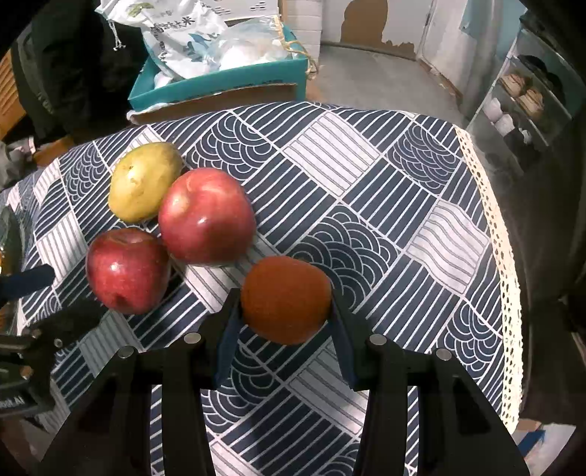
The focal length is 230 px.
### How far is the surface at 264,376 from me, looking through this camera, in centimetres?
14.7 centimetres

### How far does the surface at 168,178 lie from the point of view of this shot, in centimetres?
16.5 centimetres

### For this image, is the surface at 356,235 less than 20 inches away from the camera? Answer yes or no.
yes

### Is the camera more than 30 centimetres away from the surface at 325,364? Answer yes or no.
no

